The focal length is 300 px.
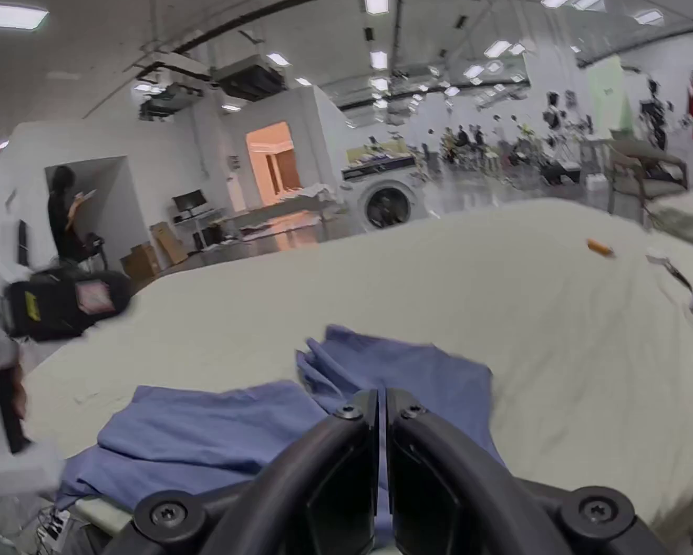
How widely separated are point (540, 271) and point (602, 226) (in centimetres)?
37.9

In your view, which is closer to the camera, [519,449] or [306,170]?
[519,449]

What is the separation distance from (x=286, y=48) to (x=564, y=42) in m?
7.789

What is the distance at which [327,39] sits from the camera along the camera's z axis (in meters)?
7.166

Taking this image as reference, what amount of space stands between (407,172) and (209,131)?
613.1 cm

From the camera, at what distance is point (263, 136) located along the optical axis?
6.897 m

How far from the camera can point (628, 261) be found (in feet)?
1.443

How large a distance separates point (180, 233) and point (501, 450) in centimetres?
690.7

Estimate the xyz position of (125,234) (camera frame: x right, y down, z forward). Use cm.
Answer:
(-454.2, -78.6, 503.3)

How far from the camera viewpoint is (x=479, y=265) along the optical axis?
0.656m

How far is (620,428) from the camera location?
0.191 metres

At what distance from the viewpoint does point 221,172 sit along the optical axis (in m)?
6.495

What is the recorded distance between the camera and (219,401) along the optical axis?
43.7 centimetres

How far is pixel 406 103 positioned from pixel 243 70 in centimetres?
480.5

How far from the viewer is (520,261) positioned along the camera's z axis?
1.996 feet

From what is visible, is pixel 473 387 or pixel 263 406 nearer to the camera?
pixel 473 387

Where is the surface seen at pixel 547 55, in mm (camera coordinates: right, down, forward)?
(4479, -5153, 4508)

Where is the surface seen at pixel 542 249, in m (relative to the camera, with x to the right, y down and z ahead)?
(0.483, -0.066, 0.627)

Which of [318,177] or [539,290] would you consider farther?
[318,177]

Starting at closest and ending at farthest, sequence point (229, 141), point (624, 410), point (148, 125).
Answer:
point (624, 410), point (148, 125), point (229, 141)

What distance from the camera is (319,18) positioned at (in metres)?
6.267

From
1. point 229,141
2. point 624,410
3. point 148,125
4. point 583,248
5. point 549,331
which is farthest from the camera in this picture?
point 229,141

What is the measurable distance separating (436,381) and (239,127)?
795.3 centimetres
